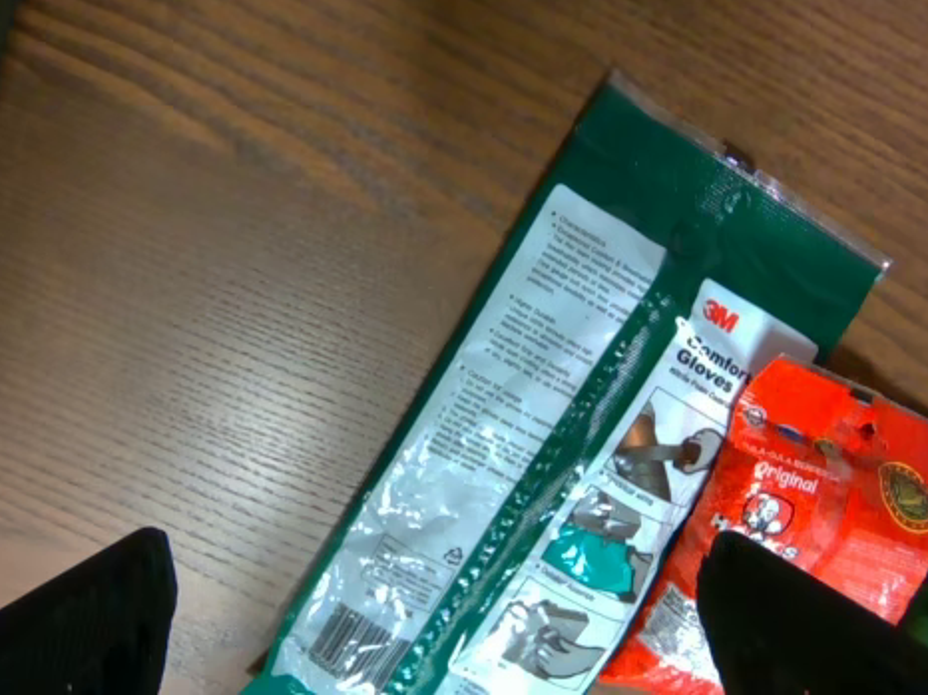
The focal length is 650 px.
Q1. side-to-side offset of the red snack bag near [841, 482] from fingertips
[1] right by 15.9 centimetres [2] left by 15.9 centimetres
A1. [1] right by 15.9 centimetres

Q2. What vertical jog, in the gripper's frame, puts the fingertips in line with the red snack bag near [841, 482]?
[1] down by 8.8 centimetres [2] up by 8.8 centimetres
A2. [1] down by 8.8 centimetres

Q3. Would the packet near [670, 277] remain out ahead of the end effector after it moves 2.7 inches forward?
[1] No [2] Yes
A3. [2] Yes

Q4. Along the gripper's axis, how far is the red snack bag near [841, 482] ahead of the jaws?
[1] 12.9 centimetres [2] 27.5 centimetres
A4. [1] 12.9 centimetres

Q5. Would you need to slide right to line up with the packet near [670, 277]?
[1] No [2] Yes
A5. [2] Yes

